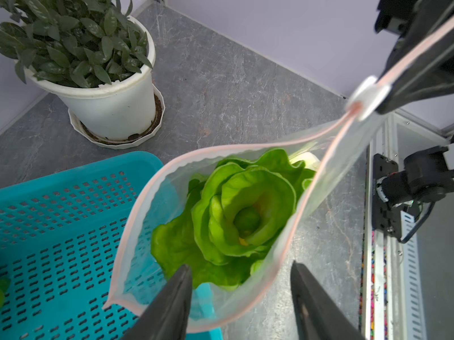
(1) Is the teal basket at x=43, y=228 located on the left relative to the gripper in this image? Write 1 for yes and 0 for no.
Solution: 1
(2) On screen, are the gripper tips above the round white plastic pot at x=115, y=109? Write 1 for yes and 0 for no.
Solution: 0.
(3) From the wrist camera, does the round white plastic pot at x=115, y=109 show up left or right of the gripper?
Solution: From what I can see, left.
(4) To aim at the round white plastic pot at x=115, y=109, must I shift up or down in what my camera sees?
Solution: That's a move up.
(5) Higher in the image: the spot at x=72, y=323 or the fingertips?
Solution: In the image, the fingertips appear higher than the spot at x=72, y=323.
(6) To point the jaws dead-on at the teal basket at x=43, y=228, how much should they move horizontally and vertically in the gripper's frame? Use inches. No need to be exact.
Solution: Move 11 inches to the left and 4 inches down.
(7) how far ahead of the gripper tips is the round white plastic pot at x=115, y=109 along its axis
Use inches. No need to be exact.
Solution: Close to 9 inches.
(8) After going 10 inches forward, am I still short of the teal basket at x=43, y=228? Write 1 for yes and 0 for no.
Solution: 0
